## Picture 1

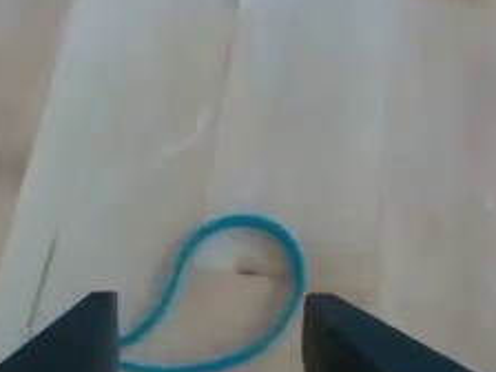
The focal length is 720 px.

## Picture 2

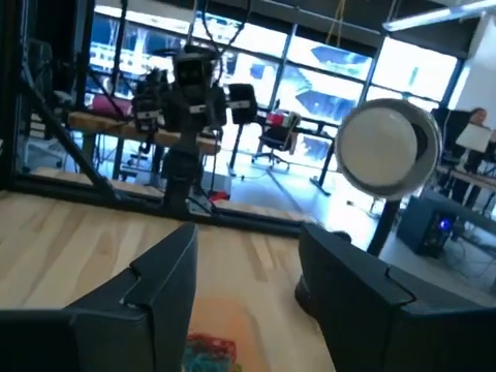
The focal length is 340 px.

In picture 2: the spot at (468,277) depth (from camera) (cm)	312.3
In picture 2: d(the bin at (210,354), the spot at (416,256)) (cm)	338.5
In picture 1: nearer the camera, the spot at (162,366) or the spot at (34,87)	spot at (162,366)
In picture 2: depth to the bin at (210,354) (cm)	38.1
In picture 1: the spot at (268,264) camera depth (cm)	17.2
